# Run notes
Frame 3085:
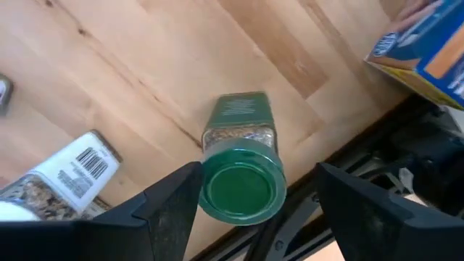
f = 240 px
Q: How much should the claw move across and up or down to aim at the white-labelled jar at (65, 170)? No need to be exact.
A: left: 13 centimetres; down: 3 centimetres
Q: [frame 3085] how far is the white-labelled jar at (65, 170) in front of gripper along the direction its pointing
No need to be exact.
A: about 5 centimetres
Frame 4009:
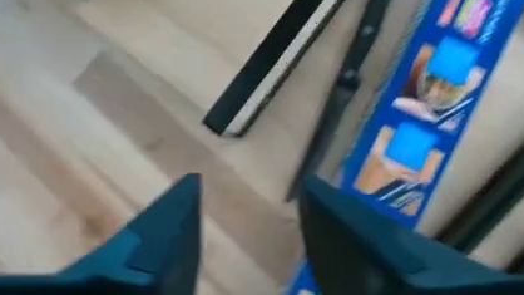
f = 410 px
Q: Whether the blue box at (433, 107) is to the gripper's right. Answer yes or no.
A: yes
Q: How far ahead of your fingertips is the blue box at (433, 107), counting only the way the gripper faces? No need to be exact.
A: about 18 centimetres
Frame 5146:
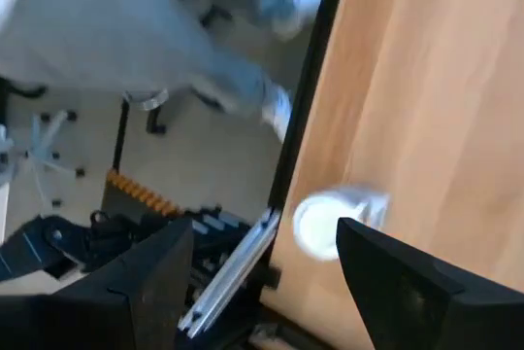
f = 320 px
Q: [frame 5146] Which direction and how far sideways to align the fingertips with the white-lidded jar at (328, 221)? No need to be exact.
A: right: 5 centimetres
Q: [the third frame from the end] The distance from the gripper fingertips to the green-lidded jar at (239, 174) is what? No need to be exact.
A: about 1 centimetre
